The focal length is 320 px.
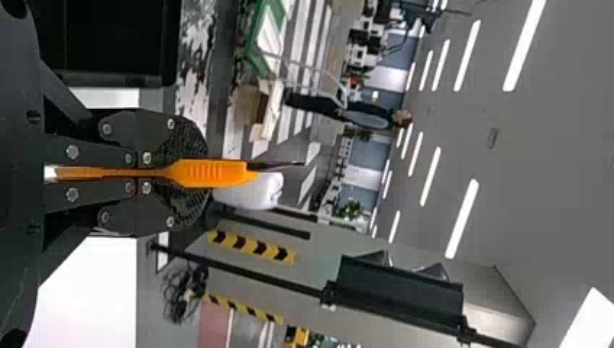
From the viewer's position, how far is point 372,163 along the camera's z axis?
41.451ft

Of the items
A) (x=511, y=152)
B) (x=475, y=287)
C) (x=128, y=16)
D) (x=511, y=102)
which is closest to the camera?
(x=128, y=16)

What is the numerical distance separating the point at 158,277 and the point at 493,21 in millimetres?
5980

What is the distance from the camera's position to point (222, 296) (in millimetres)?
2873

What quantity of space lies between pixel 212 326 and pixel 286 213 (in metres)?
1.657

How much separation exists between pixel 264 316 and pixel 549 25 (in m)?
4.129

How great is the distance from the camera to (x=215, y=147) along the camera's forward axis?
99.71 inches

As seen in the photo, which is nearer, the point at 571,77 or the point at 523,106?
the point at 571,77

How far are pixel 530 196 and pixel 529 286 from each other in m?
0.802

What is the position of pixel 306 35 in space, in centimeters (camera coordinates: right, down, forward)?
(-1.3, -200.4, 457.5)

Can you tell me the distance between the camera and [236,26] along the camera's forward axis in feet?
7.898

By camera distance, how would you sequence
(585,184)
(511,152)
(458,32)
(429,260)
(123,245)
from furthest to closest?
(458,32) > (511,152) > (429,260) > (585,184) > (123,245)

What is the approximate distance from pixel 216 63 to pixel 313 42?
3227 mm

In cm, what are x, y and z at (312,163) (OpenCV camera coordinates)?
(12.5, -24.2, 803.8)

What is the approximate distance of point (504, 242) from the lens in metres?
3.067

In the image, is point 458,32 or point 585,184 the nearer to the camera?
point 585,184

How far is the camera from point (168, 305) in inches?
93.46

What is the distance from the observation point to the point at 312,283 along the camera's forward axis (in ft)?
8.483

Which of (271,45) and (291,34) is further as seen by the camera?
(291,34)

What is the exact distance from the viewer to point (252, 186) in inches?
100.26

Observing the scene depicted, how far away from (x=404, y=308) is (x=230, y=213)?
1594 millimetres

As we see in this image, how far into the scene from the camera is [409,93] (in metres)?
11.597

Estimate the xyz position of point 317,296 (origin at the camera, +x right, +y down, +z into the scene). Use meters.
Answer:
(0.061, 0.702, 1.774)
